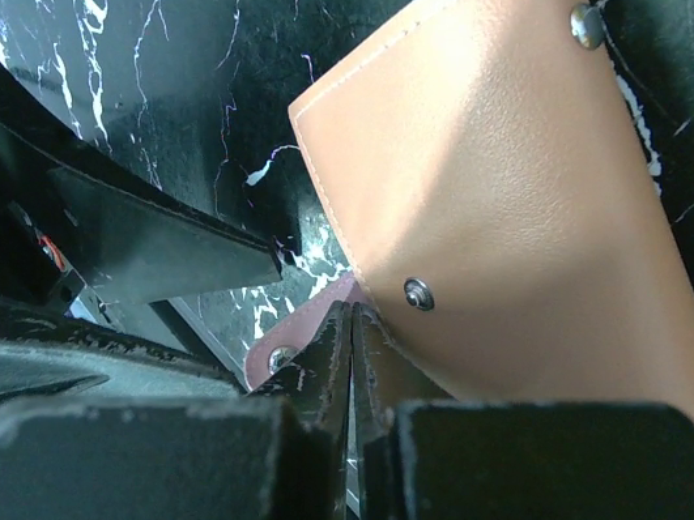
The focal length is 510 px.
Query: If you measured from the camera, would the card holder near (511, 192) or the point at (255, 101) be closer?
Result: the card holder near (511, 192)
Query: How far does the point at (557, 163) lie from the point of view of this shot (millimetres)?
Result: 78 mm
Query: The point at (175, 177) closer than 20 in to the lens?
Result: yes
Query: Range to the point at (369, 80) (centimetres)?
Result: 9.6 cm
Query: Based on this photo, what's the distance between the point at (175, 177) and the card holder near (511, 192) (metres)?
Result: 0.166 m
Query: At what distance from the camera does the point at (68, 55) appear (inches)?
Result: 9.3 in
